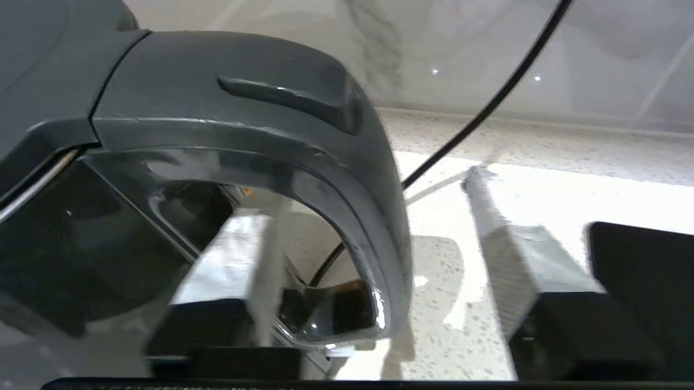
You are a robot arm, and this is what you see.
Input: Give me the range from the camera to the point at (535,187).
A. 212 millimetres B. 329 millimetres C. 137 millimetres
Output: B
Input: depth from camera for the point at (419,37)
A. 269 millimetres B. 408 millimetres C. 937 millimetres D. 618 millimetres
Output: A
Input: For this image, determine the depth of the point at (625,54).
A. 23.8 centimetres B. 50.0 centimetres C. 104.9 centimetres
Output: A
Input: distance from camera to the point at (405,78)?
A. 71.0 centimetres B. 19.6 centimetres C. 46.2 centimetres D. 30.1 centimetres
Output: D
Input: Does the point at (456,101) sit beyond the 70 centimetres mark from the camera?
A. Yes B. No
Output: B
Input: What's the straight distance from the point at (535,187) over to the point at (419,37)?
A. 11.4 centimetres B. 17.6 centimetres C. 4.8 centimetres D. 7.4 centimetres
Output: B
